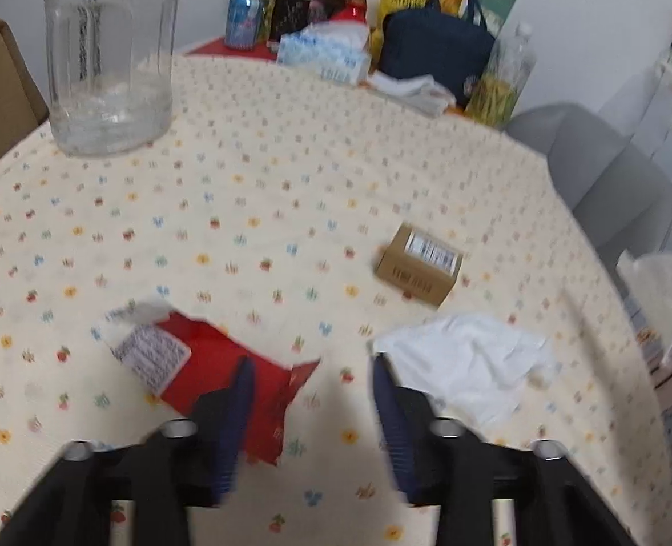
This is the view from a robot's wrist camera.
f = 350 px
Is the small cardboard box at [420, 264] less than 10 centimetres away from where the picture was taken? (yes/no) No
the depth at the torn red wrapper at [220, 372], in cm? 15.0 centimetres
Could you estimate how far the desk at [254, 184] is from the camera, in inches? 10.0 inches
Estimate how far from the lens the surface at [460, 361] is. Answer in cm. 18.9 centimetres
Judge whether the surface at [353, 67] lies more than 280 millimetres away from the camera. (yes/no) Yes
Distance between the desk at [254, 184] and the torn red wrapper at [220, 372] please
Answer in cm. 15.5 centimetres
